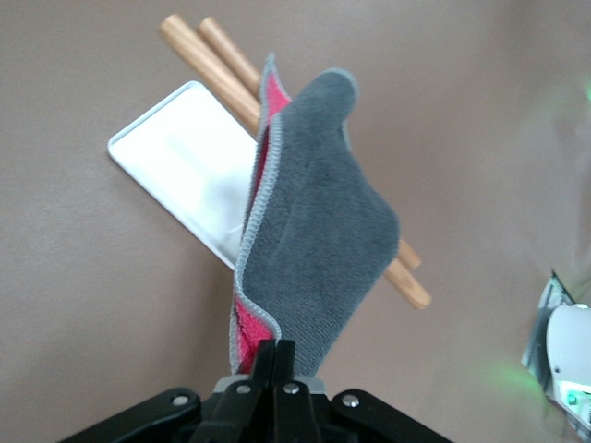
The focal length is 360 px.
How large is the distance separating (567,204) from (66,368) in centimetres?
83.1

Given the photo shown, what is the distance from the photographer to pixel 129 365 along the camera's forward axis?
0.262 meters

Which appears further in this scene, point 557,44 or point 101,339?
point 557,44

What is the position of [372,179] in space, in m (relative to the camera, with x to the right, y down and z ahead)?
(0.088, -0.055, 0.428)

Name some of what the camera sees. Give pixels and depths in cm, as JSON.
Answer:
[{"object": "rods", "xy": [199, 52], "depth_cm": 19.0}, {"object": "towel", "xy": [319, 240], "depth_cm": 18.6}]

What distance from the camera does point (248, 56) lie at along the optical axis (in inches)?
14.49

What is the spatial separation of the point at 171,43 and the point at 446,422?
1.541ft

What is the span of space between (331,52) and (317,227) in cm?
32.5

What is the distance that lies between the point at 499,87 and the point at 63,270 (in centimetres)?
71.1

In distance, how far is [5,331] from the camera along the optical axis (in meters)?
0.229

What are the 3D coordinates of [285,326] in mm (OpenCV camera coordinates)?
(-6, 48, 170)

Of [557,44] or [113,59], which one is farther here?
[557,44]

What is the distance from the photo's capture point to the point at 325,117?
0.194 metres

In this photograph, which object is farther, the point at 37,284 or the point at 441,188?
the point at 441,188

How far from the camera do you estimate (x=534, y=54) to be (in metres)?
0.743

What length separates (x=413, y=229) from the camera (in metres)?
0.449

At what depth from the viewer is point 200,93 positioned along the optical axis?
1.076 ft

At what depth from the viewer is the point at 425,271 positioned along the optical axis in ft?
1.467
